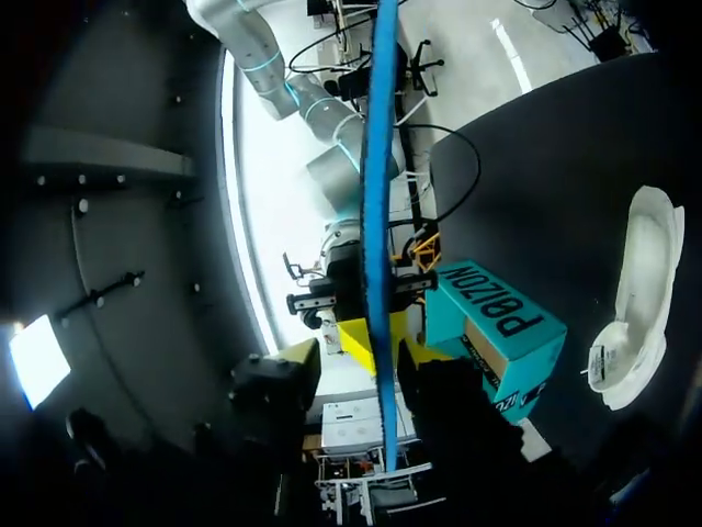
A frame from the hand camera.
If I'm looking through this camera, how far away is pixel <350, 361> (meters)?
3.557m
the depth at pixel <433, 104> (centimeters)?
191.1cm
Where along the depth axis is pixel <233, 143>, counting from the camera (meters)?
2.486m
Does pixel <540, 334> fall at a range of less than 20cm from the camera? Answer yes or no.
no
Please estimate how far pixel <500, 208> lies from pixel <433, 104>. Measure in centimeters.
212.2cm
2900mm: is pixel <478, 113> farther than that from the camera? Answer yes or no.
no
